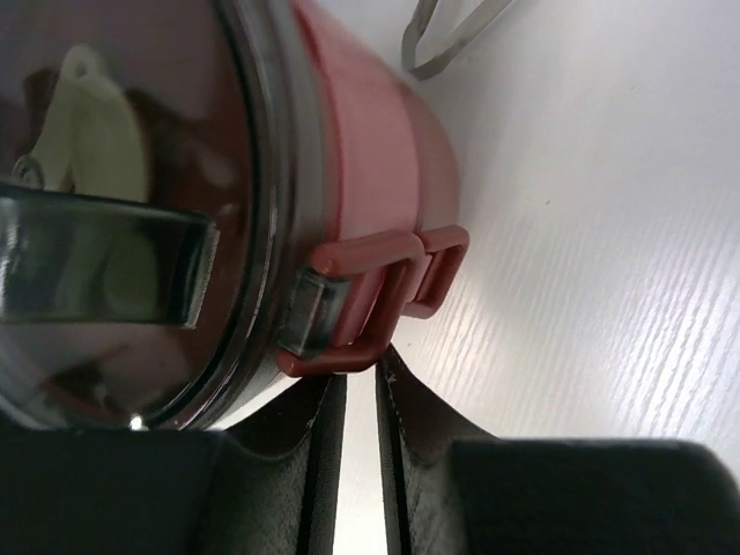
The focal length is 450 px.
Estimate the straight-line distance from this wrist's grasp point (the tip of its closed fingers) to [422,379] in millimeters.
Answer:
133

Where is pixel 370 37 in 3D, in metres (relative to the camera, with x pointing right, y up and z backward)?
(0.000, 0.138, -0.255)

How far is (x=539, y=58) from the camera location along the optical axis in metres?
0.224

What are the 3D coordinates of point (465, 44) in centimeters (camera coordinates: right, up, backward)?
(5.0, 12.5, -23.6)

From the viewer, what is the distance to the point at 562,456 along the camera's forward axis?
3.3cm

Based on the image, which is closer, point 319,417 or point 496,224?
point 319,417

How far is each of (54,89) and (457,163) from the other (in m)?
0.184

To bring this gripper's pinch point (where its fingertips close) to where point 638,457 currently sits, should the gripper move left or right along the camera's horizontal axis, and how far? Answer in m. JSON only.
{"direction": "right", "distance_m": 0.024}

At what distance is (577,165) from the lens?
224 mm

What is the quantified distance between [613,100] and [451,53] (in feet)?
0.277

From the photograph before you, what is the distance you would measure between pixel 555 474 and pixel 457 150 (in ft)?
0.762

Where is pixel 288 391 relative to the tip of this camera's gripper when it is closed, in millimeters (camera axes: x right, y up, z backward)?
(-14, -4, 51)

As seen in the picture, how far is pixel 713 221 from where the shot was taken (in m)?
0.206

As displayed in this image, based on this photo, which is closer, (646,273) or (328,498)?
(328,498)

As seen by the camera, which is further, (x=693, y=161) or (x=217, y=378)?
(x=693, y=161)

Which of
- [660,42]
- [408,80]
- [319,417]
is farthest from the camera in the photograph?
[408,80]

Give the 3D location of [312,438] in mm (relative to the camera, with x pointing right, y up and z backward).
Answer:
(-9, -26, -75)

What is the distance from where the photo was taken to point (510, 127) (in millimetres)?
234

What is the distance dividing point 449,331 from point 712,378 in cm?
12.9

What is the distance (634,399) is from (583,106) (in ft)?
0.489

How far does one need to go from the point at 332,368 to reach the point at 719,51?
0.728 feet

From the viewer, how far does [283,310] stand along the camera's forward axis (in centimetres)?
9.9

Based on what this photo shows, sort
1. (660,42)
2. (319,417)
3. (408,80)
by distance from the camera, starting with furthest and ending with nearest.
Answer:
(408,80), (660,42), (319,417)

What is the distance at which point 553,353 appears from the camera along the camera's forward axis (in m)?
0.241

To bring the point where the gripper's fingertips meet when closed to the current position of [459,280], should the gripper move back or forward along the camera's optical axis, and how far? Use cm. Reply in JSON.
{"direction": "forward", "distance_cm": 10.6}

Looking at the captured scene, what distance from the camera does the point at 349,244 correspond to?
95 mm

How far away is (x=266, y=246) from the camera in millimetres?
91
